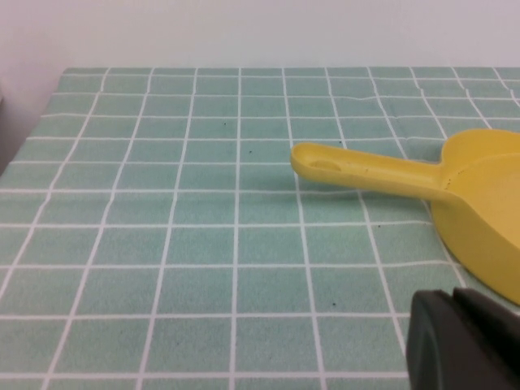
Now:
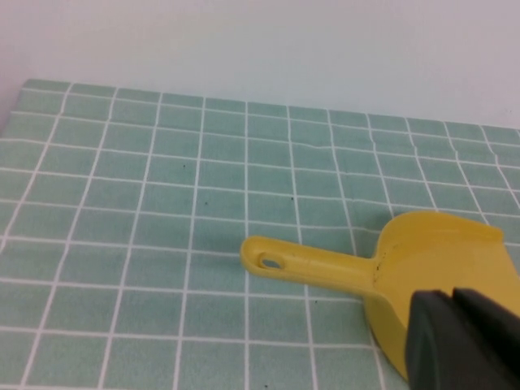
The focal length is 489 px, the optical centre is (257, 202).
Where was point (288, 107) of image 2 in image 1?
[325, 68]
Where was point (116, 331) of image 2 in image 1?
[168, 262]
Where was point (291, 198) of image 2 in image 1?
[339, 142]
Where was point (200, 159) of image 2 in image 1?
[240, 117]
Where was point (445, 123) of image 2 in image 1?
[495, 69]
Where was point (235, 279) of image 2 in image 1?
[288, 213]
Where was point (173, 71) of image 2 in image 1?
[206, 42]
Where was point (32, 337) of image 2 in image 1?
[80, 272]
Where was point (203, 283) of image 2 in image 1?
[255, 218]
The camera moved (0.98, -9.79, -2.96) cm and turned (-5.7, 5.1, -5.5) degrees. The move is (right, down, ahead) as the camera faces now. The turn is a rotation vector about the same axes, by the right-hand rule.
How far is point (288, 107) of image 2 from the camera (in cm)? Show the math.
In image 1: (325, 68)
Lens distortion: small
With the camera's turn undone = (325, 68) rotated by (5.7, -5.1, 5.5) degrees = (298, 21)
Parallax in y = 21 − 107 = -86 px
Pixels from centre = 21 − 202 = -181 px
Depth = (focal length × move down − pixels from centre × move ahead) ÷ parallax = (489 × (-9.79) − (-181) × (-2.96)) ÷ (-86) = (-4787.31 − 535.76) ÷ (-86) = -5323.07 ÷ (-86) = 61.9 cm
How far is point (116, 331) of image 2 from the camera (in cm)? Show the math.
In image 1: (168, 262)
Lens distortion: small
With the camera's turn undone = (168, 262) rotated by (5.7, -5.1, 5.5) degrees = (120, 203)
Parallax in y = 203 − 331 = -128 px
Pixels from centre = 203 − 202 = 1 px
Depth = (focal length × move down − pixels from centre × move ahead) ÷ parallax = (489 × (-9.79) − 1 × (-2.96)) ÷ (-128) = (-4787.31 − (-2.96)) ÷ (-128) = -4784.35 ÷ (-128) = 37.4 cm
